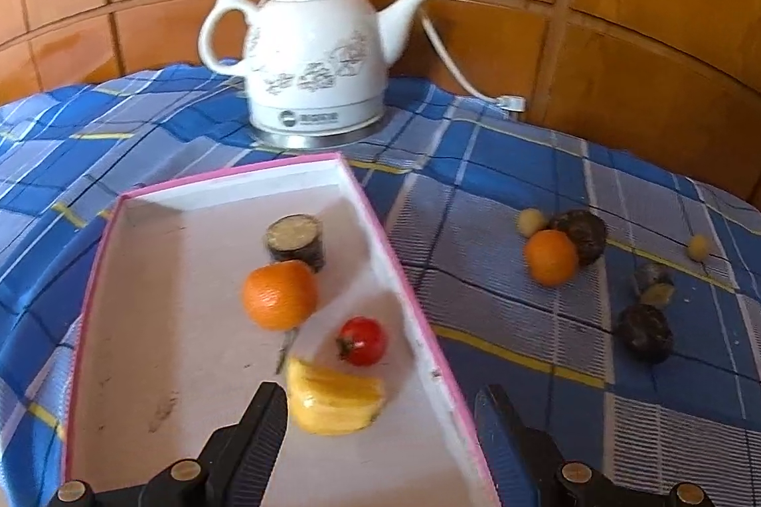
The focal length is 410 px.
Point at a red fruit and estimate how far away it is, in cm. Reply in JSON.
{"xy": [362, 337], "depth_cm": 20.0}
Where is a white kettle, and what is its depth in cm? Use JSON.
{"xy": [317, 52], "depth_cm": 31.9}
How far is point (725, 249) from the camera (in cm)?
32.8
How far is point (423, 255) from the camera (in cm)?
27.7
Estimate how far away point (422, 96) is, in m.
0.49
